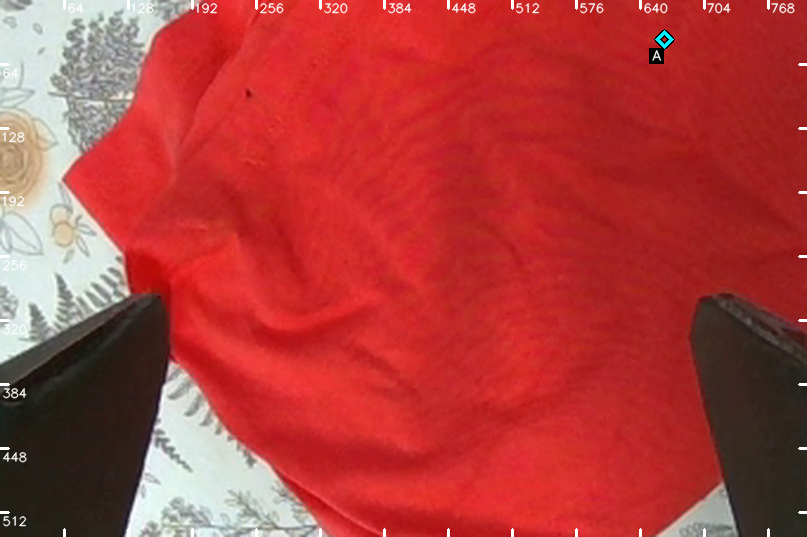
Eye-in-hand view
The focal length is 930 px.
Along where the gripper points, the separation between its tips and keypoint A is 13 cm.
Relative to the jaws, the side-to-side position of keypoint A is 7 cm right.
